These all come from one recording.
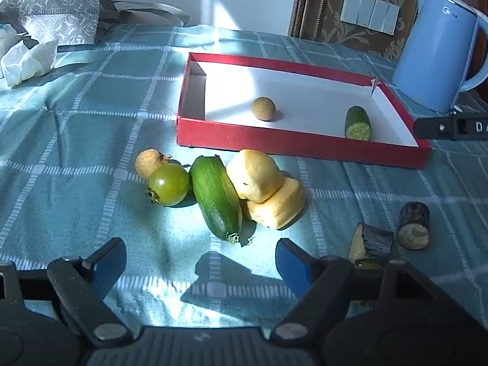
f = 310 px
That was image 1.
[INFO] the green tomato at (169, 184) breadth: 1.4 inches
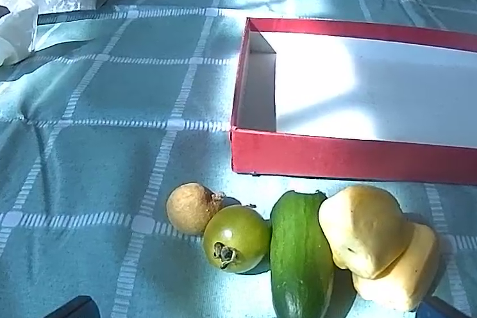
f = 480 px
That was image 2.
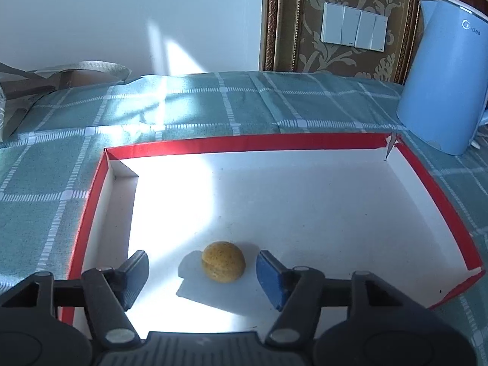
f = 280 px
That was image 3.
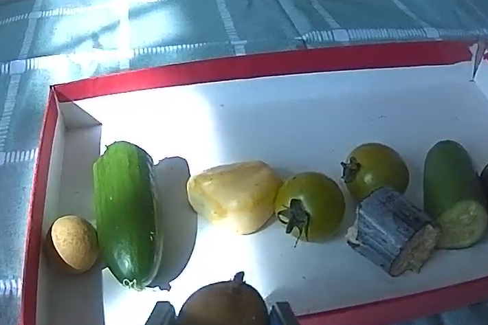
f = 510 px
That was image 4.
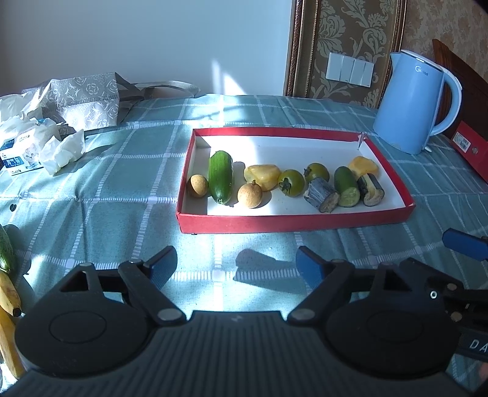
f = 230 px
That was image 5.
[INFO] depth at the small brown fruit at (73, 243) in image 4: 9.1 inches
